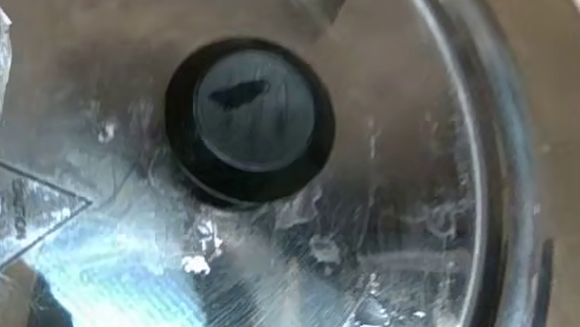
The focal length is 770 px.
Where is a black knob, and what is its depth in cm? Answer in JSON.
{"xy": [249, 115], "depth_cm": 19.0}
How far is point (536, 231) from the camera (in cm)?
21.0
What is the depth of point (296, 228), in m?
0.197
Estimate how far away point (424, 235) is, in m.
0.205
